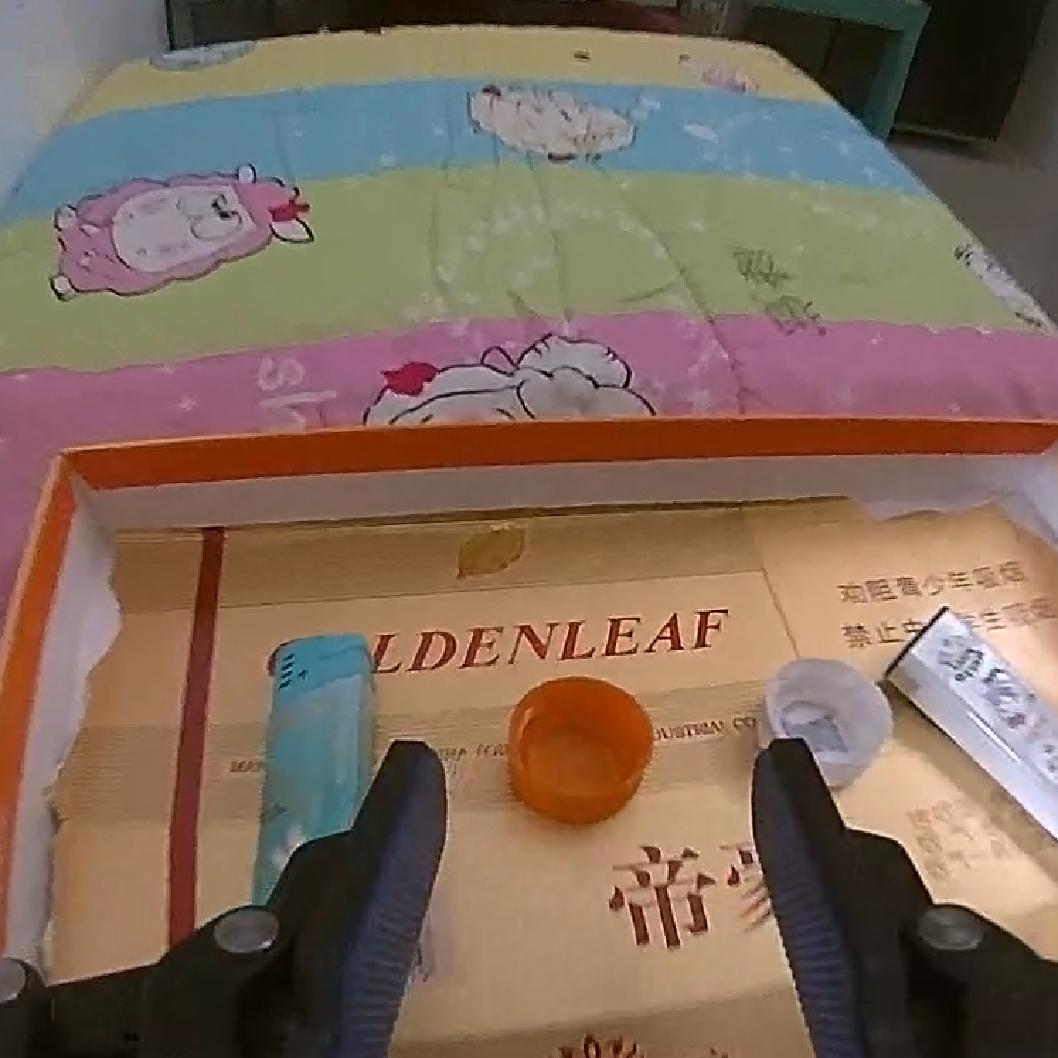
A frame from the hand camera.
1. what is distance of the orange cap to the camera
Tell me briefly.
The z-distance from the camera to the orange cap is 18.5 cm.
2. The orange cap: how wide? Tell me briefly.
To fit around the orange cap, the fingers should spread 3.0 cm.
